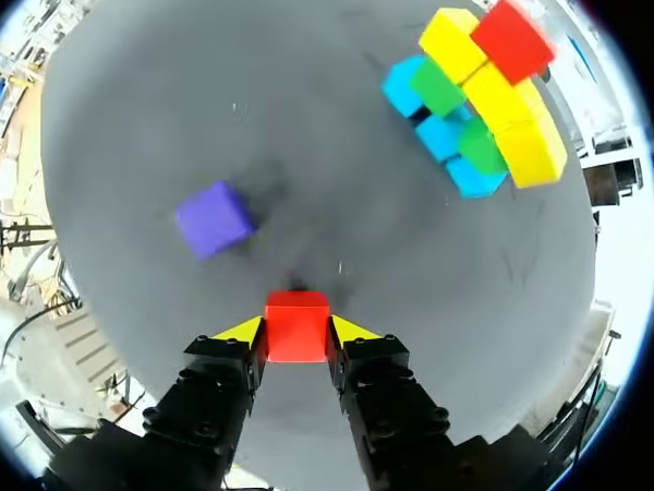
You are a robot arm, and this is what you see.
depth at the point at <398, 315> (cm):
15.0
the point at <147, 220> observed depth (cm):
12.2
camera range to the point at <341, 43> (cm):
12.9
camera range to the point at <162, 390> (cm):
13.2
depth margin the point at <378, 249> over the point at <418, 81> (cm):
4.4
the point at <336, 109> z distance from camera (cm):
13.3
